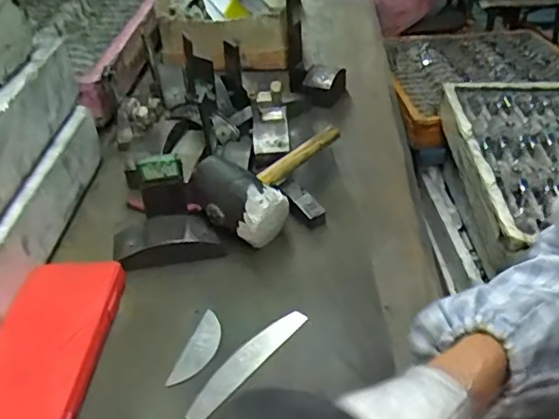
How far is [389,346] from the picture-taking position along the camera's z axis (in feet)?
1.85

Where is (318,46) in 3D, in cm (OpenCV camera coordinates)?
(8.5, -34.8, 121.3)

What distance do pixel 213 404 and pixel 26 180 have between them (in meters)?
0.33

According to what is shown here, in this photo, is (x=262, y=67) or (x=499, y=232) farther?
(x=262, y=67)

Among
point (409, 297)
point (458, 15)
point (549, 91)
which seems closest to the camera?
point (409, 297)

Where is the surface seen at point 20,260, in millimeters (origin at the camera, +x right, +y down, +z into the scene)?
(-276, 56, 622)

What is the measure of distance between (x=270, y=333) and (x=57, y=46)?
1.566 ft

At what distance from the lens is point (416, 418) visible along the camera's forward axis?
0.27 meters

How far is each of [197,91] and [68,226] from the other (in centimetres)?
30.5

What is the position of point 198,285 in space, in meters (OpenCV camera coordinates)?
(-0.096, 0.091, 0.667)

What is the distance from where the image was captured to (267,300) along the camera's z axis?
2.181 feet

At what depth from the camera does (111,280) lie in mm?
612

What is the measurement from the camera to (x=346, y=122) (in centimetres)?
95.5

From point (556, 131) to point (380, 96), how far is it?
1.213 feet

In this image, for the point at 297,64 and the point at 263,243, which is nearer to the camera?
the point at 263,243

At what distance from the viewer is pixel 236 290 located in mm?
670

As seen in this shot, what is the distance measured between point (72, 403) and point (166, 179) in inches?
10.45

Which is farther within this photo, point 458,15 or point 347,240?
point 458,15

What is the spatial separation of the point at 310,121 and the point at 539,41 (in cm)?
115.4

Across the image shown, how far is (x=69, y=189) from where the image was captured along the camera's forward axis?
2.484 ft

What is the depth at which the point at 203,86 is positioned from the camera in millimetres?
919

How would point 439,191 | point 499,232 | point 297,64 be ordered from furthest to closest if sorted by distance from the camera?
point 439,191 > point 297,64 > point 499,232

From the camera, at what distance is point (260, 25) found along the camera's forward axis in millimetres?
1073
